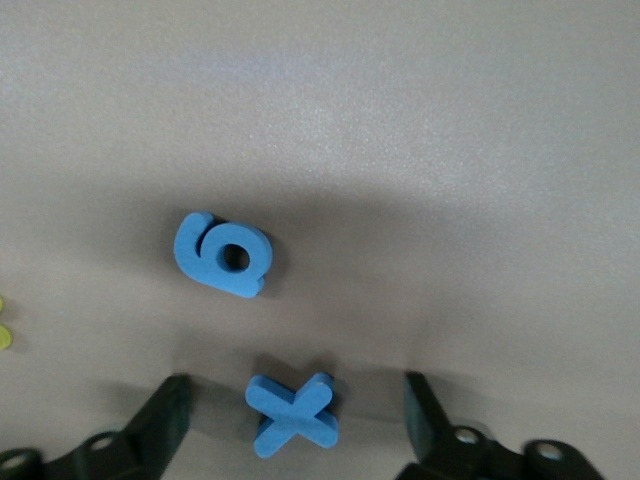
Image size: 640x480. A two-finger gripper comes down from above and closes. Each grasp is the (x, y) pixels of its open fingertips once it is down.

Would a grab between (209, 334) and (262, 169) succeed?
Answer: Yes

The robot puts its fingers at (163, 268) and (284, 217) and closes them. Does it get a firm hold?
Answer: Yes

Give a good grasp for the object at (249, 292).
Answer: [[208, 309], [243, 190]]

